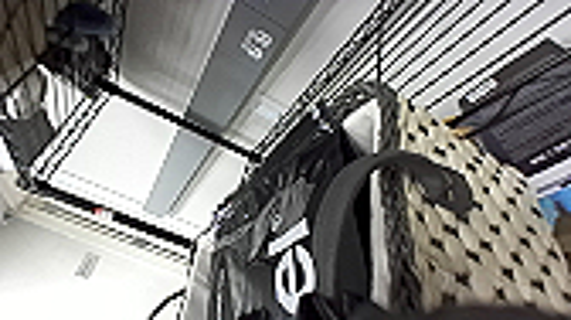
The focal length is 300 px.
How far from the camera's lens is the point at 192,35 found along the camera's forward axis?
0.701m

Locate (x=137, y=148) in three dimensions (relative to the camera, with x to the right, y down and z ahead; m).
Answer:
(-0.530, -0.056, 1.125)

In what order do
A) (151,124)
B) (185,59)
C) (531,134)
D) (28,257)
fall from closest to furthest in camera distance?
(531,134) < (185,59) < (151,124) < (28,257)

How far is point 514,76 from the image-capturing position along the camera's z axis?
505 millimetres

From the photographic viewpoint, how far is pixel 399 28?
0.581 m

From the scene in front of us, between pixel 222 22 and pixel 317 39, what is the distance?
8.40 inches

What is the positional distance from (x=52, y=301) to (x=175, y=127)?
2287mm

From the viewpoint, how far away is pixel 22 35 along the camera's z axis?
40.0 centimetres

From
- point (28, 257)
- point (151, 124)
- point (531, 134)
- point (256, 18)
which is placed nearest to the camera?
point (531, 134)

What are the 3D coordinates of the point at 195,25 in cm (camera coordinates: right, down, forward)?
(-18.7, -31.3, 67.6)

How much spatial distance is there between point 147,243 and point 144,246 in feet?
0.131

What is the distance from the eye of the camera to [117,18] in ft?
2.125

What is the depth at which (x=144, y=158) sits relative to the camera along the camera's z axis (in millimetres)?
1171

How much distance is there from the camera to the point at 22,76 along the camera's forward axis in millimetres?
432

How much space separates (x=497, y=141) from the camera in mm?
469

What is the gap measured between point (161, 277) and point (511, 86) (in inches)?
114.44

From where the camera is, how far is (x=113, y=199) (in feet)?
5.167

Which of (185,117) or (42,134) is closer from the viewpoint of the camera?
(42,134)

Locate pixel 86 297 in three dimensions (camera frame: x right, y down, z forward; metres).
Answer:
(-1.558, 1.104, 2.411)

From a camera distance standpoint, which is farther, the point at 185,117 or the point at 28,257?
the point at 28,257

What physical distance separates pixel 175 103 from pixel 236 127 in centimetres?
19.6

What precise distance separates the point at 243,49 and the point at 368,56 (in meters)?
0.271

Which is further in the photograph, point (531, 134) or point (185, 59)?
point (185, 59)
